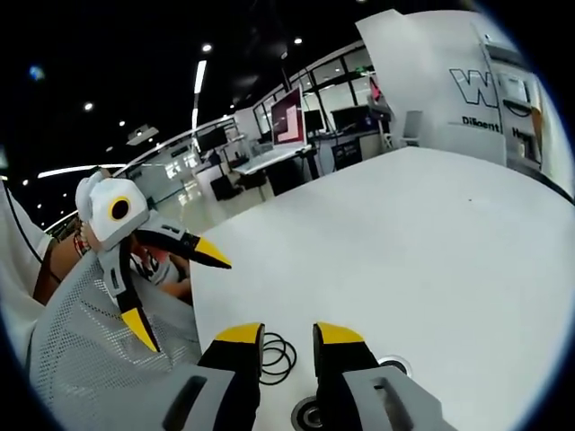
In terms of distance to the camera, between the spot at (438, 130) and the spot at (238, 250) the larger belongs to the spot at (438, 130).
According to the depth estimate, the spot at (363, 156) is seven feet from the camera.
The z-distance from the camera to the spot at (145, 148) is twelve feet.
